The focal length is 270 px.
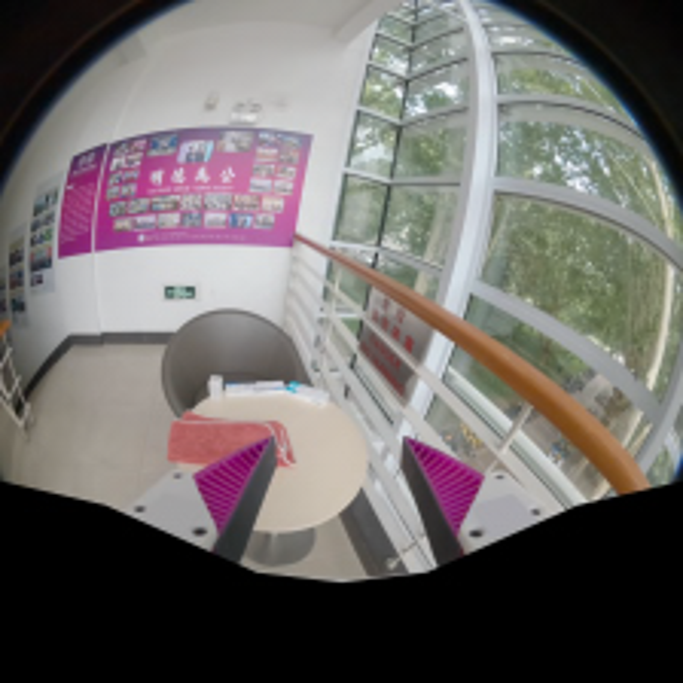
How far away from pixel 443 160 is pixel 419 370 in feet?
6.78

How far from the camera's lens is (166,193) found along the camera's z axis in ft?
5.78

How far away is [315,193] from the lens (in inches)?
91.09

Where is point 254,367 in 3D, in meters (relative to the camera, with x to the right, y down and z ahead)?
(-0.522, 0.160, 1.534)

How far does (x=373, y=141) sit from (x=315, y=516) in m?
3.12

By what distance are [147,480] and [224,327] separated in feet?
3.60

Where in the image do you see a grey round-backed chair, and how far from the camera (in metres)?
[233,349], 1.481 metres

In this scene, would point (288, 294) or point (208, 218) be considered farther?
point (288, 294)

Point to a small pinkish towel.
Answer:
[257, 437]

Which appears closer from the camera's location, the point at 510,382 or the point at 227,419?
the point at 510,382

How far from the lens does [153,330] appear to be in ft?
7.66

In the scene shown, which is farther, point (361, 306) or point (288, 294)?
point (361, 306)

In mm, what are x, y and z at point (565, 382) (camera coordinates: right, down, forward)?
(1253, 236, 1074)

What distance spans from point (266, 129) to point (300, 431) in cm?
252.1

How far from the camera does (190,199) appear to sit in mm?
1903

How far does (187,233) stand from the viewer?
204.9cm

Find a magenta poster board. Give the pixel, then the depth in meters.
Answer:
(208,190), 1.927 meters

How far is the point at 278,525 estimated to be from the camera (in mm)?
510

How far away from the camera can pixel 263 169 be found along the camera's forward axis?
2.02 metres

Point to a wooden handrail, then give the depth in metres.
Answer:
(458, 324), 0.622 metres

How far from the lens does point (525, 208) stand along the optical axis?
117.8cm

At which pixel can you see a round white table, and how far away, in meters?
[330, 495], 0.622 meters
